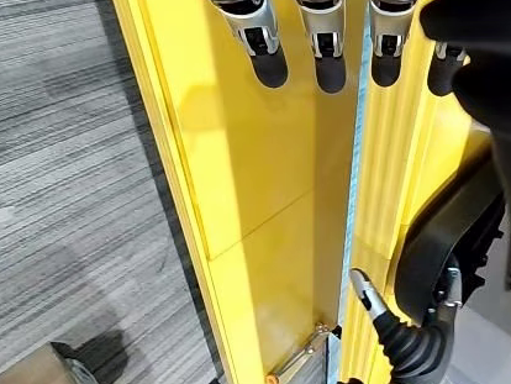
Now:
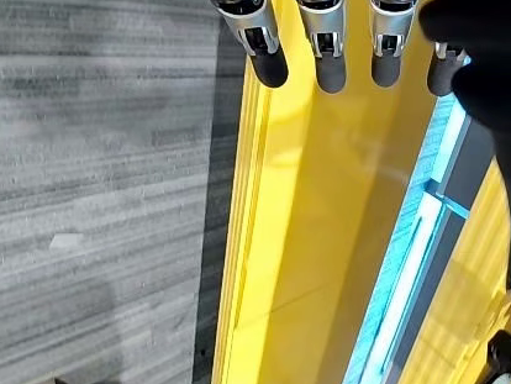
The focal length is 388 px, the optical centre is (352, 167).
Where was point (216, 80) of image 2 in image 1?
[98, 5]
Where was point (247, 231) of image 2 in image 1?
[183, 166]
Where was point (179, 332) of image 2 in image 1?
[166, 274]
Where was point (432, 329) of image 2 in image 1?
[362, 224]
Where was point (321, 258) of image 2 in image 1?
[281, 177]
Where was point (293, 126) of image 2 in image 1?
[193, 40]
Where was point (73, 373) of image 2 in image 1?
[68, 333]
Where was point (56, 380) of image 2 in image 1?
[52, 344]
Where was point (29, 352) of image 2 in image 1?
[11, 326]
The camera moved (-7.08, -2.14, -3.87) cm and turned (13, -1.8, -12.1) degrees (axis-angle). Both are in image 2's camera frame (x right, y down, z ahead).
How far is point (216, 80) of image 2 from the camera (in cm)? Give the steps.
Same point in image 1: (98, 5)
Lens distortion: small
Without the rotation = (98, 5) rotated by (-13, 1.8, 12.1) degrees = (160, 60)
Parallax in x = 160 − 216 = -56 px
Pixels from centre = 160 − 352 = -192 px
Depth = (focal length × move right − pixels from centre × move ahead) / parallax = (388 × (-7.08) − (-192) × (-3.87)) / (-56) = (-2747.04 − 743.04) / (-56) = -3490.08 / (-56) = 62.3 cm
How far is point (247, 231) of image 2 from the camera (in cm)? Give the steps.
Same point in image 1: (183, 166)
Lens distortion: small
Without the rotation = (183, 166) rotated by (-13, 1.8, 12.1) degrees = (190, 220)
Parallax in x = 190 − 247 = -57 px
Pixels from centre = 190 − 352 = -162 px
Depth = (focal length × move right − pixels from centre × move ahead) / parallax = (388 × (-7.08) − (-162) × (-3.87)) / (-57) = (-2747.04 − 626.94) / (-57) = -3373.98 / (-57) = 59.2 cm
